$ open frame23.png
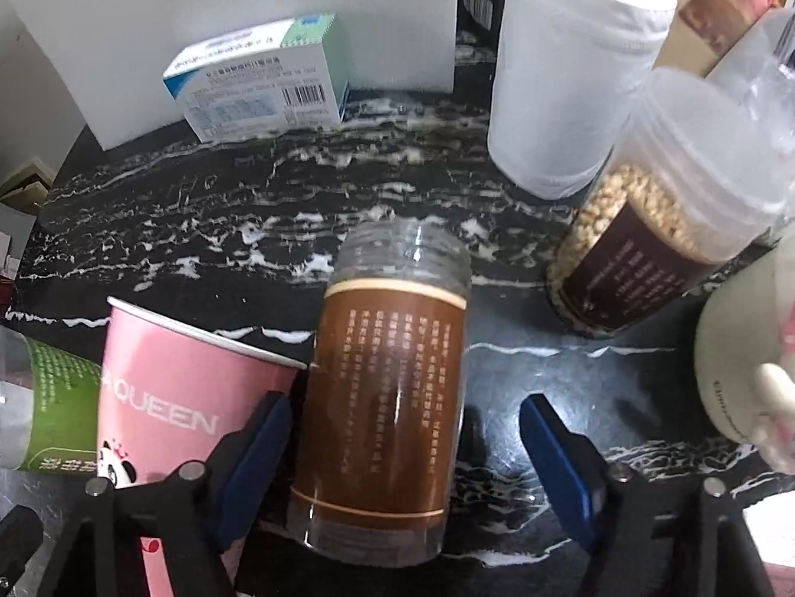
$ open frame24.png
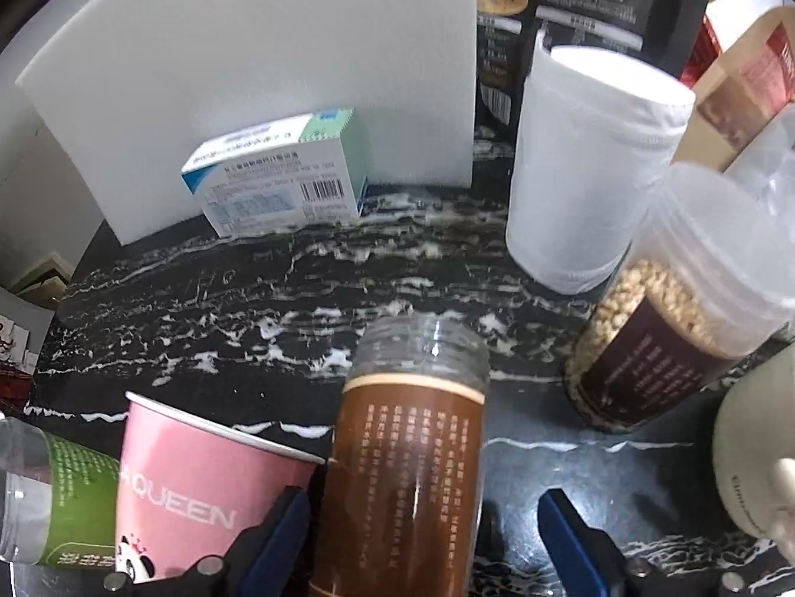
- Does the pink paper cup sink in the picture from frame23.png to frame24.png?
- Yes.
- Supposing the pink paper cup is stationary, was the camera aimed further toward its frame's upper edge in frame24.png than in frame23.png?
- Yes.
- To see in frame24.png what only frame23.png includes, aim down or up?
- Down.
